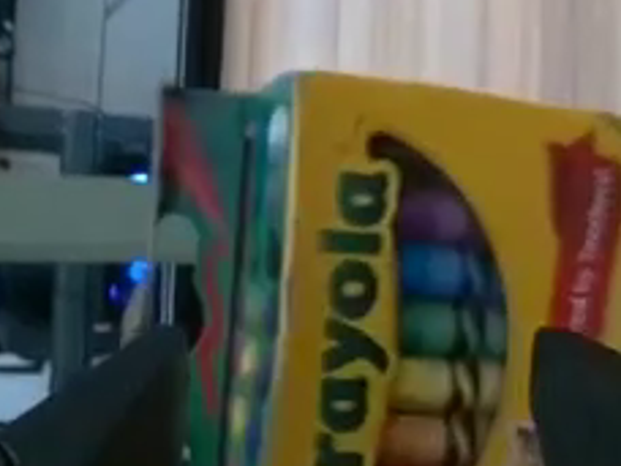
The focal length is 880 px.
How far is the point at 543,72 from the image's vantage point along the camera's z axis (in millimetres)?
219

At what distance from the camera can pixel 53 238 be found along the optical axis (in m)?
0.189

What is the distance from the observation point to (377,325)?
0.388 feet

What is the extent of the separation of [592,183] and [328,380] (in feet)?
0.157

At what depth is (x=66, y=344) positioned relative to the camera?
8.566ft

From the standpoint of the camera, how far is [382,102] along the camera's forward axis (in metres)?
0.118

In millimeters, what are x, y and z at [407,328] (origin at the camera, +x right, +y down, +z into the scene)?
(13, 13, 120)

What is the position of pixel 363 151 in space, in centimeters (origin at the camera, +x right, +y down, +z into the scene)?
(0.7, -1.1, 11.7)

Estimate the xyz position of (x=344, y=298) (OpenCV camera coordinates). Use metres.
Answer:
(0.004, 0.009, 0.117)

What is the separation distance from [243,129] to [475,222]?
38 millimetres

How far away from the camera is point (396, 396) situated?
0.120m

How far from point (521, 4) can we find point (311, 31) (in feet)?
0.439

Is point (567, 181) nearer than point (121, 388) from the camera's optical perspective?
No

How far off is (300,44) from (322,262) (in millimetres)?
258

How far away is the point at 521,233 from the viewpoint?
0.409 feet

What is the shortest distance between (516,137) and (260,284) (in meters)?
0.041

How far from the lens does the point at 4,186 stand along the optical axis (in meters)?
0.187

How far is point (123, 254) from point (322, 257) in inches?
3.65

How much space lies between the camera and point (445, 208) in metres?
0.121
